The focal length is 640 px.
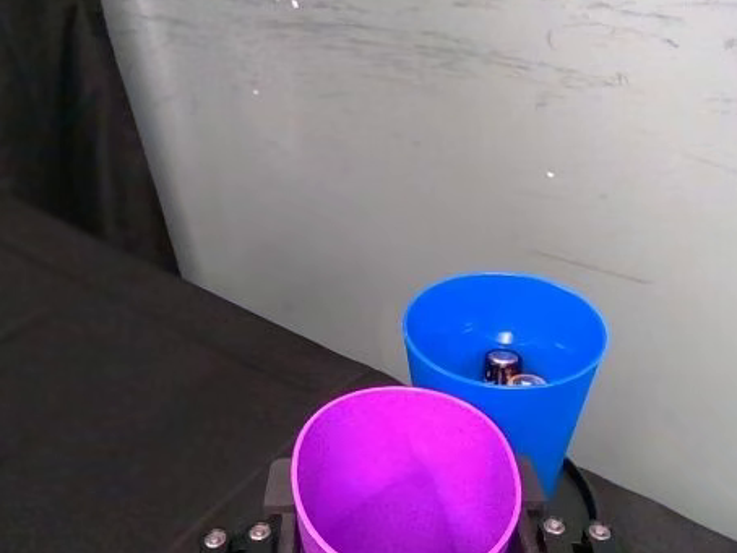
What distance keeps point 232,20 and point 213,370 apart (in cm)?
51.3

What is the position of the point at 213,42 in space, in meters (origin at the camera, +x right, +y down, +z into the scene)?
(-0.204, -0.307, 0.830)

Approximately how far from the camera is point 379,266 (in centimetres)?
83.6

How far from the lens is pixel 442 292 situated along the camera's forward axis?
0.23 m

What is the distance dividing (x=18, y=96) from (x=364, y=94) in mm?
431

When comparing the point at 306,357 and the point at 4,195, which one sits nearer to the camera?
the point at 306,357

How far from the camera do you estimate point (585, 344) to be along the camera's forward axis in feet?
0.69

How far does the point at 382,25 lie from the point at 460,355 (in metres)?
0.52

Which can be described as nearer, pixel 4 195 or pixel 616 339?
pixel 616 339

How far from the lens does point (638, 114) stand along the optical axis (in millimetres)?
551

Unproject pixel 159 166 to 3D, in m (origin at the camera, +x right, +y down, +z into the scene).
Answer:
(-0.340, -0.180, 1.032)

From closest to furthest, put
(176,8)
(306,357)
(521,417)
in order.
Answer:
(521,417) < (306,357) < (176,8)

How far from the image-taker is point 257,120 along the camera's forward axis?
2.780 feet

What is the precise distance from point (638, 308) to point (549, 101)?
0.22 m

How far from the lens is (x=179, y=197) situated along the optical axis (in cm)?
104.1

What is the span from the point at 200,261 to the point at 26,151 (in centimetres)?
35.8

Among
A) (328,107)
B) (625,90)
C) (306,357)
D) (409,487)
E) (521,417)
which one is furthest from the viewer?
(328,107)

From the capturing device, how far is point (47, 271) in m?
0.59

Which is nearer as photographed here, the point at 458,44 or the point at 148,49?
the point at 458,44

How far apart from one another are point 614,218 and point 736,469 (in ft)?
0.96

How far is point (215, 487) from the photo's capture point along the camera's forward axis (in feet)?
1.22

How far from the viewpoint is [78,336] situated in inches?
19.74

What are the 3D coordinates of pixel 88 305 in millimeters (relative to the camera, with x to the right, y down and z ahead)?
(-238, 25, 537)
